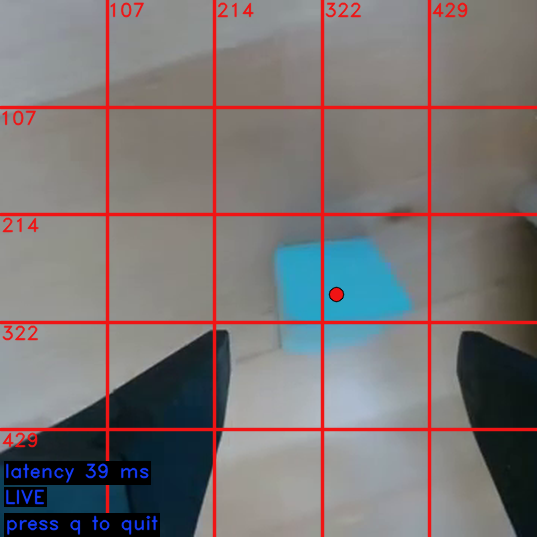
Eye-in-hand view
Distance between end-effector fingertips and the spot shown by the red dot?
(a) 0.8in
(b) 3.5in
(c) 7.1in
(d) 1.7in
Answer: (a)
